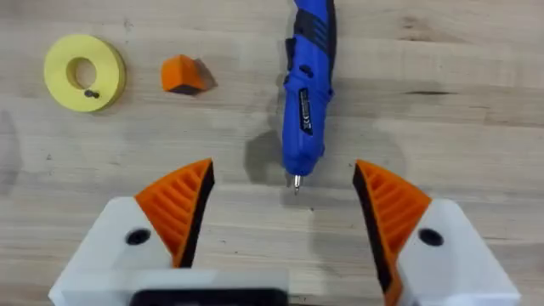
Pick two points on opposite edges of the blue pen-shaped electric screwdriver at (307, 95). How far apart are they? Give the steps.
Real size ≈ 5.1 cm
Edge pixels: (286, 95), (332, 97)
Size in pixels = sqrt((332 - 286)^2 + (97 - 95)^2) = 46 px
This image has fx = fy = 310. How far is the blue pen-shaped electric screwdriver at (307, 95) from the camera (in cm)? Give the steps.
Distance = focal length * real size / size in pixels = 310 * 5.1 / 46 = 34.4 cm
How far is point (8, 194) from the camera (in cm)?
39.7
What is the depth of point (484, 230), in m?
0.385
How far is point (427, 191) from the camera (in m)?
0.381
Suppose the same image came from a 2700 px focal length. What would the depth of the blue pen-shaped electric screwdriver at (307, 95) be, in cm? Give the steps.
Distance = focal length * real size / size in pixels = 2700 * 5.1 / 46 = 299.3 cm
